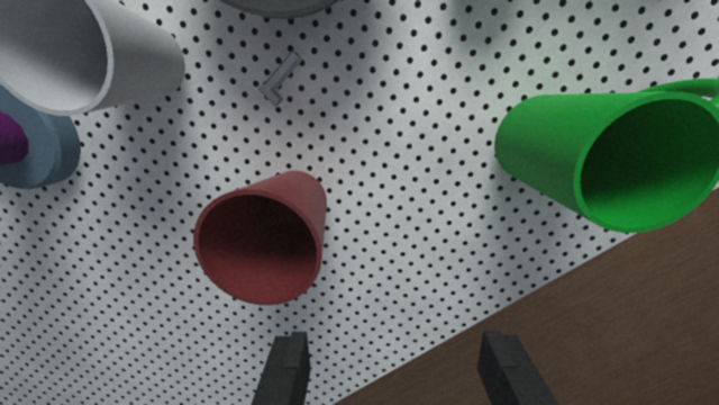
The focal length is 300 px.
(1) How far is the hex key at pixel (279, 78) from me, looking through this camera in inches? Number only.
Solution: 8.8
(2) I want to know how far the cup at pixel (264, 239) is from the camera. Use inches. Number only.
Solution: 9.4
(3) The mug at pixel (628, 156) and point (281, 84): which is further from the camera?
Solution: point (281, 84)
